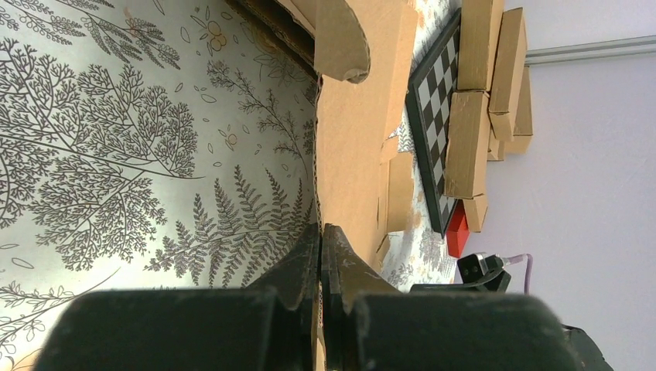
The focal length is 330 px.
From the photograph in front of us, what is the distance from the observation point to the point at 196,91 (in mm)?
208

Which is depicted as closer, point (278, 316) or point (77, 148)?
point (278, 316)

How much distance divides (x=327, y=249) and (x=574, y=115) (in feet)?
2.903

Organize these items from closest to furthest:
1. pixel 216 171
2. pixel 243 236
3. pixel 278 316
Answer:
pixel 278 316
pixel 216 171
pixel 243 236

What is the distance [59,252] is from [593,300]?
87.5 centimetres

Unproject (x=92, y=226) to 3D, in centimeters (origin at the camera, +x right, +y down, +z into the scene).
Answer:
(-12.1, 1.9, 16.8)

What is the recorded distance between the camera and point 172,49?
0.631ft

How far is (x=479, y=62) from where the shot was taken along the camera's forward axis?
0.560m

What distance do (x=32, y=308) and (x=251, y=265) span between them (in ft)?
0.434

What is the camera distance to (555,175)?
759mm

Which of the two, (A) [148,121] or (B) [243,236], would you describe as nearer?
(A) [148,121]

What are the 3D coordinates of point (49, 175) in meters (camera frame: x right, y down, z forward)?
(-0.129, -0.006, 0.152)

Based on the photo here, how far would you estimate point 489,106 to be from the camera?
0.575 metres

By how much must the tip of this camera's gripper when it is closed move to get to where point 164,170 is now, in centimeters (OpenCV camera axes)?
(-9.6, -3.0, 4.7)

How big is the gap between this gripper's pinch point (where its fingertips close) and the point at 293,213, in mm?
150

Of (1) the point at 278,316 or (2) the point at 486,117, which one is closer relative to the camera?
(1) the point at 278,316

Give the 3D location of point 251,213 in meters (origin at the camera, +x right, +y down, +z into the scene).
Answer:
(-0.060, 0.019, 0.256)

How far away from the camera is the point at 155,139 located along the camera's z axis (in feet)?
0.623

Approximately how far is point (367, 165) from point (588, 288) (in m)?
0.675

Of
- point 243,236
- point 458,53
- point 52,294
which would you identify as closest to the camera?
point 52,294

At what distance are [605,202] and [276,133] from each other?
766 mm

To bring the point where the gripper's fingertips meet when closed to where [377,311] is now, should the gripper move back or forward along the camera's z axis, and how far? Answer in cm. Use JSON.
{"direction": "back", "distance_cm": 11.7}

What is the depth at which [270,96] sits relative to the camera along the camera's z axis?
259 mm

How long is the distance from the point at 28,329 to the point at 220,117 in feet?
0.490

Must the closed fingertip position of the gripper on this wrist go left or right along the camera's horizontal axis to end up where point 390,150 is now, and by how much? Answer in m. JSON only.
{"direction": "right", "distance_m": 0.072}

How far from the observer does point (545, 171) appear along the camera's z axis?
772mm

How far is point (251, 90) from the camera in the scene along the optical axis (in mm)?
244
